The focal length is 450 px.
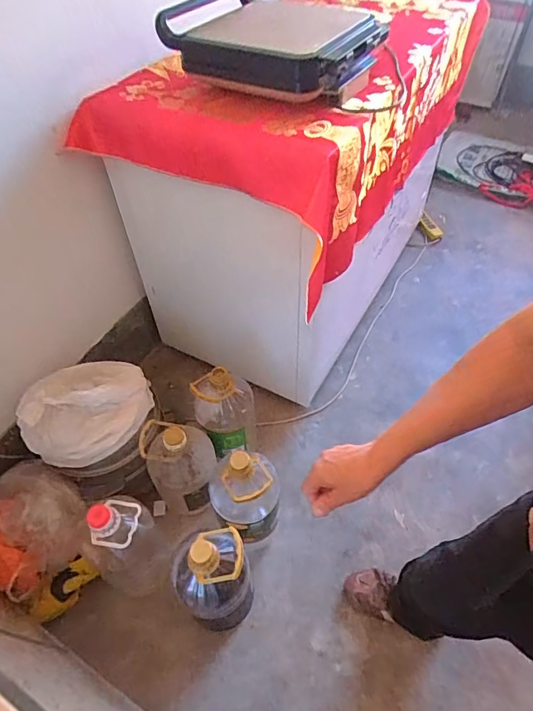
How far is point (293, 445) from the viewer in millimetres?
1297

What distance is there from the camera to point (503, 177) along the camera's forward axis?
80.89 inches

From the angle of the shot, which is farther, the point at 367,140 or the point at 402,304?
the point at 402,304

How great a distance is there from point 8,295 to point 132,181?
2.125 ft

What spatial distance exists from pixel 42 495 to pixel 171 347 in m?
0.666

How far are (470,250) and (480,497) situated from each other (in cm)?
101.6

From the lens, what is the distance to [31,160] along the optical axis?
105.4 centimetres

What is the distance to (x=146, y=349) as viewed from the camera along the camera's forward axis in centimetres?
150.6

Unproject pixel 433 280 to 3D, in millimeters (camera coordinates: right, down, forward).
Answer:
(618, -275, 1663)

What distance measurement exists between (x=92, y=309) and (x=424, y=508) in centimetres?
116.7

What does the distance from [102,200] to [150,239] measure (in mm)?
151

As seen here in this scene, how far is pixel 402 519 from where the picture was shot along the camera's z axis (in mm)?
1135

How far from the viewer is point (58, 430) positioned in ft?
3.181

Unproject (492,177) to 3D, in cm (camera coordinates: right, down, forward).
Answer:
(104.3, -82.2, 207.5)

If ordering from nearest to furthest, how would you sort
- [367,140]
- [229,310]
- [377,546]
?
[367,140], [377,546], [229,310]

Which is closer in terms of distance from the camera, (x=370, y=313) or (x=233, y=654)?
(x=233, y=654)

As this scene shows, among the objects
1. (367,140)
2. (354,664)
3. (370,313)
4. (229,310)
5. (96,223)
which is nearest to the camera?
(367,140)

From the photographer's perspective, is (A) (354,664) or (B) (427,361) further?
(B) (427,361)

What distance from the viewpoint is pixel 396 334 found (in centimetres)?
151.3

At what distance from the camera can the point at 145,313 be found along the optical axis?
1456 millimetres

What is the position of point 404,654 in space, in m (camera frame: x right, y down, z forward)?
(0.287, 0.624, 0.939)

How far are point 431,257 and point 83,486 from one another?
1.441 metres

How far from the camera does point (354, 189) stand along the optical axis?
2.889 feet
